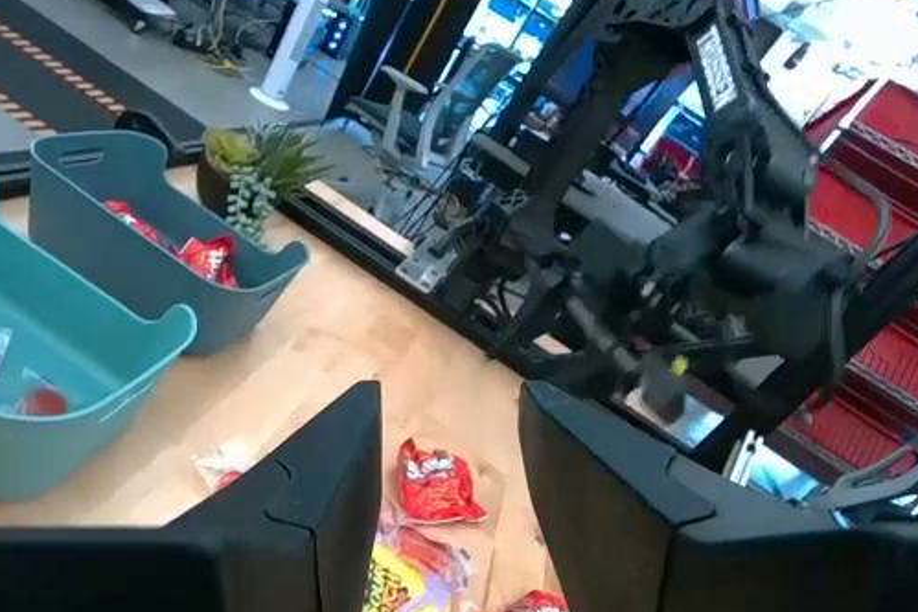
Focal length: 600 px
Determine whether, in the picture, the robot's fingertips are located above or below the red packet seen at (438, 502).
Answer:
Above
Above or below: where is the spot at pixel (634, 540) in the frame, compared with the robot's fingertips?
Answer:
Below
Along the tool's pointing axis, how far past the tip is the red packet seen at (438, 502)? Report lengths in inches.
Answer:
Roughly 11.3 in
